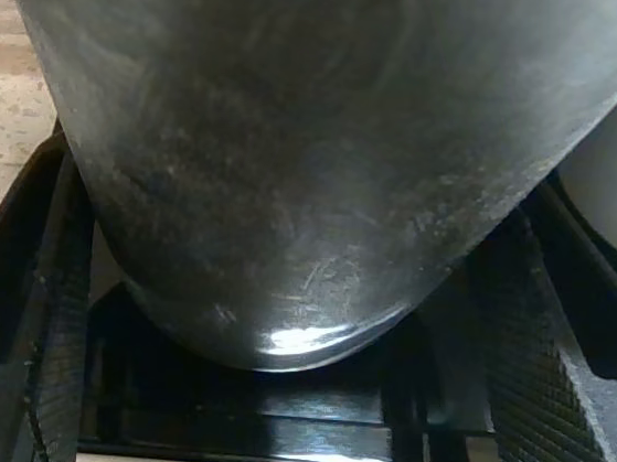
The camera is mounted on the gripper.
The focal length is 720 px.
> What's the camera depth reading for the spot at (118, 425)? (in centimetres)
approximately 12.2 cm
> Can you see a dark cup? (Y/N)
Y
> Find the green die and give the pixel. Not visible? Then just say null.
null
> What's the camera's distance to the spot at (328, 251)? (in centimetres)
approximately 8.4 cm
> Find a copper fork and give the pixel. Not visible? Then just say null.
null
